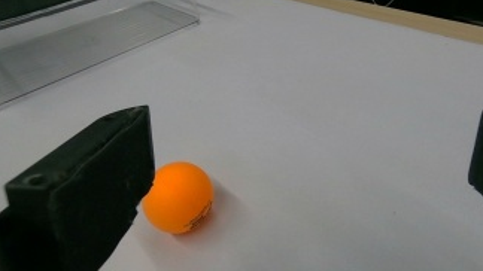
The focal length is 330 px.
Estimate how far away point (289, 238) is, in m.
0.18
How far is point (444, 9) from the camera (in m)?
1.34
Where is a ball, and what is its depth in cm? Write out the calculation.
Position in the image: (178, 198)
Edge pixels: (163, 231), (195, 166)
Span in the image = sqrt((195 - 163)^2 + (231 - 166)^2) = 72 px
True span: about 3.8 cm
Distance = focal length * true span / span in the image = 330 * 3.8 / 72 = 17.4 cm
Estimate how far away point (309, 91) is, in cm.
30.1
